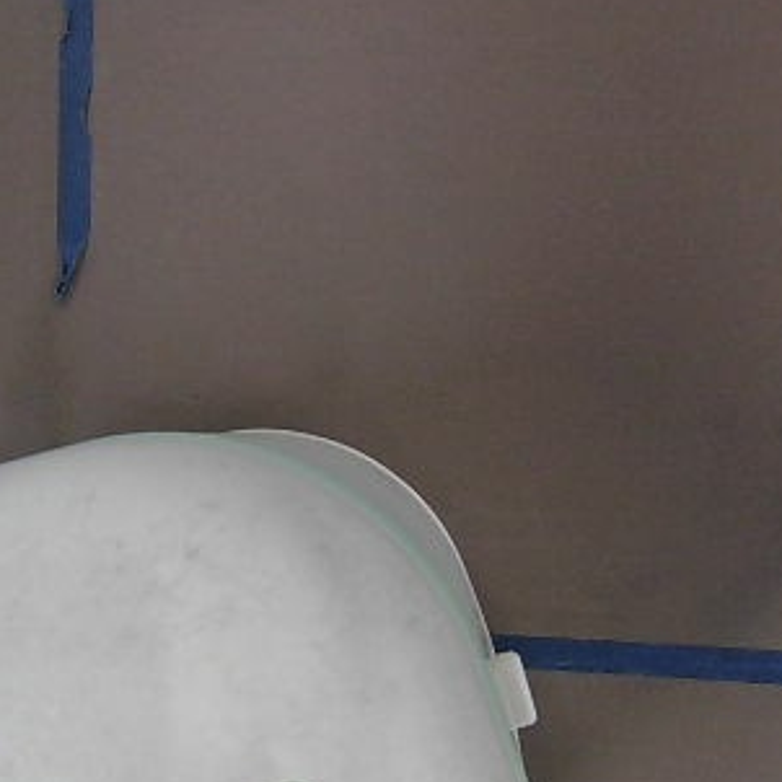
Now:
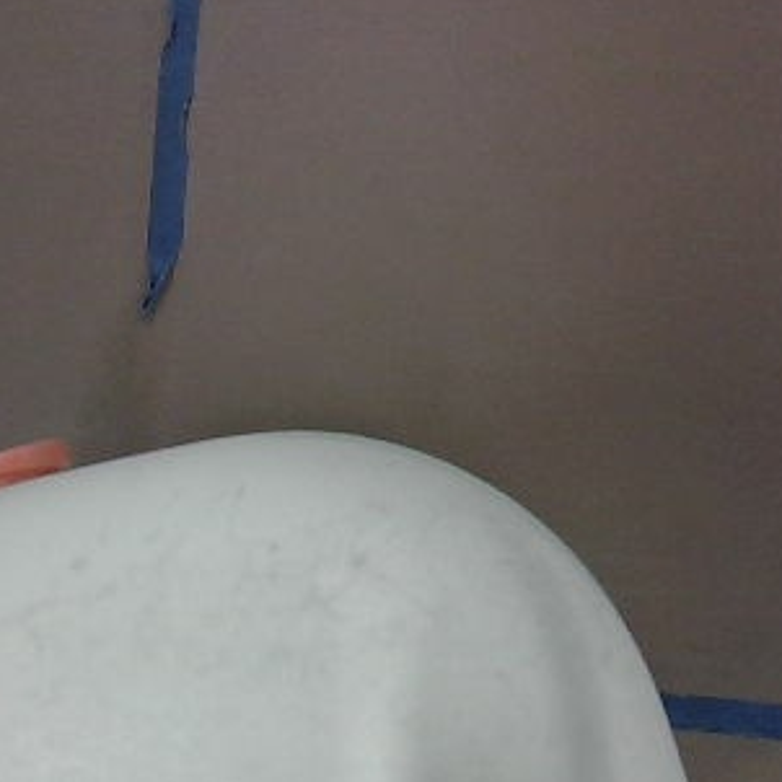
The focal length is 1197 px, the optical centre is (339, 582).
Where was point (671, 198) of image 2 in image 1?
[552, 169]
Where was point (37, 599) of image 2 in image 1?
out of view
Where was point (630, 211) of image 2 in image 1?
[514, 183]
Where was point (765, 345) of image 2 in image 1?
[646, 306]
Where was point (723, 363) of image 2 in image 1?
[608, 325]
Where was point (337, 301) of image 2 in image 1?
[243, 280]
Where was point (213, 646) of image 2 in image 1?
[73, 631]
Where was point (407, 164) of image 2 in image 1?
[302, 146]
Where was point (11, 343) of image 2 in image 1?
out of view
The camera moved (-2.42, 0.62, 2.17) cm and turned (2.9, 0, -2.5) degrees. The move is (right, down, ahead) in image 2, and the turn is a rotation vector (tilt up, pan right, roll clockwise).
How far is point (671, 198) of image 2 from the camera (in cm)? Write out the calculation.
In image 1: (552, 169)
Lens distortion: small
Corrected for the turn = (552, 169) rotated by (-2.9, 0, 2.5) degrees = (565, 245)
Disparity in x = 565 - 671 = -106 px
Pixels from centre = 565 - 339 = 226 px
Depth = (focal length * move right - pixels from centre * move ahead) / disparity = (1197 * (-2.42) - 226 * 2.17) / (-106) = (-2896.74 - 490.42) / (-106) = -3387.16 / (-106) = 32.0 cm
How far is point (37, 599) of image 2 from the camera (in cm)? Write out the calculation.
In image 1: out of view, so can't triangulate
Estimated depth ~ 16.4 cm
